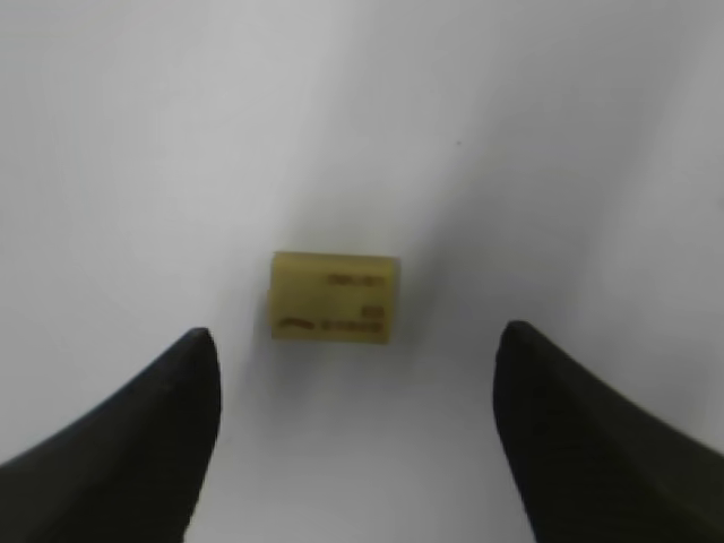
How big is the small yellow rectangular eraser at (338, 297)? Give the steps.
Actual size ≈ 3.3 cm
Opposite edges: (268, 294), (396, 300)
Size in the image = √((396 - 268)² + (300 - 294)²) = 128 px
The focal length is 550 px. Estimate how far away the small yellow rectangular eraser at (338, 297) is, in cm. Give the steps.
Depth = focal length × actual size / size in the image = 550 × 3.3 / 128 = 14.2 cm
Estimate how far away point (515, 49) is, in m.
0.137
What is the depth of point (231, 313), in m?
0.153
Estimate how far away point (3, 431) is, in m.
0.160
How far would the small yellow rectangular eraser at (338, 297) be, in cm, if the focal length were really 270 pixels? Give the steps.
Depth = focal length × actual size / size in the image = 270 × 3.3 / 128 = 7.0 cm
